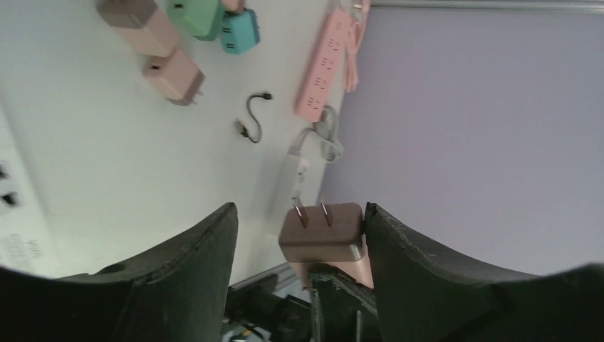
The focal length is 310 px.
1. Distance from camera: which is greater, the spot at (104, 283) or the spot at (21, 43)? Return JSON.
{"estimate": "spot at (21, 43)"}
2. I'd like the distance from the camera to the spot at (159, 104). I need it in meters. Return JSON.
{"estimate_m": 0.309}
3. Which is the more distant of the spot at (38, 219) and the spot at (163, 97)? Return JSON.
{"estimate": "spot at (163, 97)"}
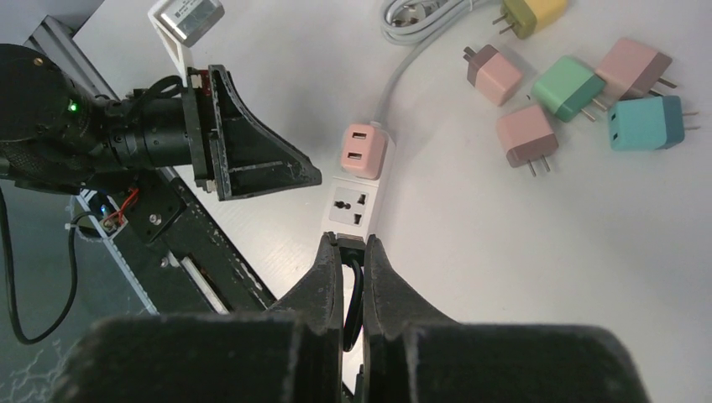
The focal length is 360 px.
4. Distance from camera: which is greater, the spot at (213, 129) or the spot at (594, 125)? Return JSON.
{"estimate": "spot at (594, 125)"}
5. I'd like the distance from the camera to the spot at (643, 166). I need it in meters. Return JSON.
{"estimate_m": 0.317}
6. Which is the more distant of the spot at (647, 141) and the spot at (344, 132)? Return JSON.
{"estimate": "spot at (344, 132)"}
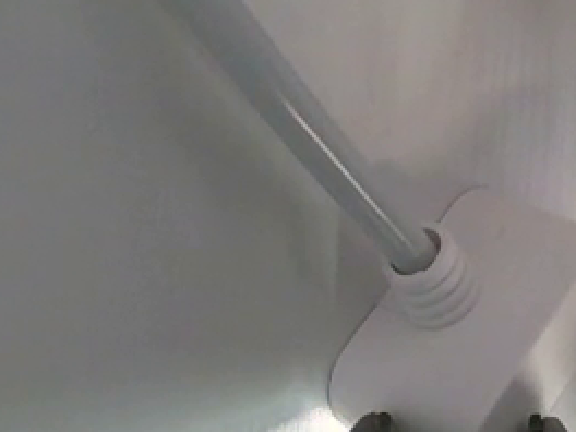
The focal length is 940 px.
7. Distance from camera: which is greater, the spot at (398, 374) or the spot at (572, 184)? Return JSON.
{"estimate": "spot at (572, 184)"}
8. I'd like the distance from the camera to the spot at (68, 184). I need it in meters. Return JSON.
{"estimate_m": 0.120}
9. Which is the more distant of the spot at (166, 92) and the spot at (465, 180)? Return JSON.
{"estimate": "spot at (465, 180)"}
